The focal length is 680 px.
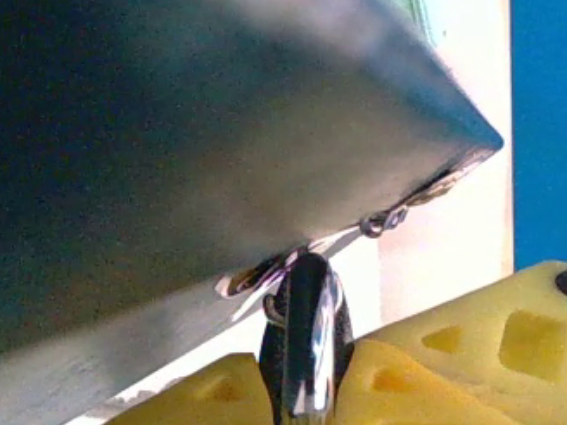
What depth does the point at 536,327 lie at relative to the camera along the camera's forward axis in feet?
0.383

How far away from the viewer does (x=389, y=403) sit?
3.08 inches

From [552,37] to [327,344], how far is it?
632mm

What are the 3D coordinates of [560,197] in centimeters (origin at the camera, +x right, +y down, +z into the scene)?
(27.1, -1.5, 66.0)

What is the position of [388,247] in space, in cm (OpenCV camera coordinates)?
(11.1, 3.6, 72.5)

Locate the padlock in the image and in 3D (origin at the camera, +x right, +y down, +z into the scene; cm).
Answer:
(305, 306), at (0.2, 1.0, 7.4)

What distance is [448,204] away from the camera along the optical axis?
694 mm

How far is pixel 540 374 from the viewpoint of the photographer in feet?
0.374

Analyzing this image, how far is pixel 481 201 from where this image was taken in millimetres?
683

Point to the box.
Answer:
(0, 38)

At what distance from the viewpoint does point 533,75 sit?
638 millimetres

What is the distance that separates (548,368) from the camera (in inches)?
4.46

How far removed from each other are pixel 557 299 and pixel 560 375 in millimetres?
13

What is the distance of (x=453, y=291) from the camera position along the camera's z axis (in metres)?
0.716
